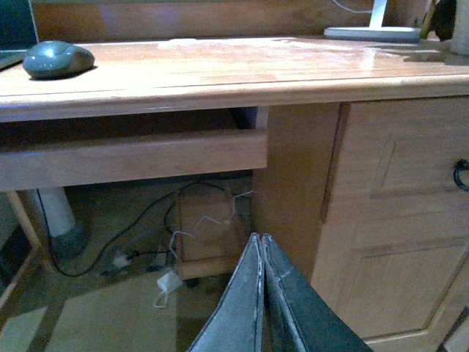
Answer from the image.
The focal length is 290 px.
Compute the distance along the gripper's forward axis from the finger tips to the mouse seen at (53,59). It's 30 cm.
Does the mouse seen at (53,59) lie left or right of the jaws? My answer: left.
